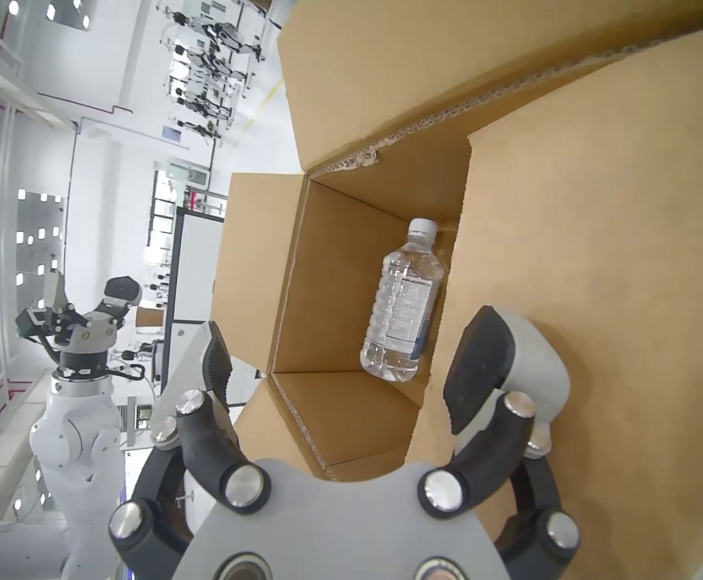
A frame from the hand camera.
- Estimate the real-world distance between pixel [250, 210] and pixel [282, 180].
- About 6.7 cm
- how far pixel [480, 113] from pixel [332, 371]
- About 31.7 cm
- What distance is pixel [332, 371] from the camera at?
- About 36.3 cm
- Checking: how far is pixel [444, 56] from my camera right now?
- About 12.2 cm
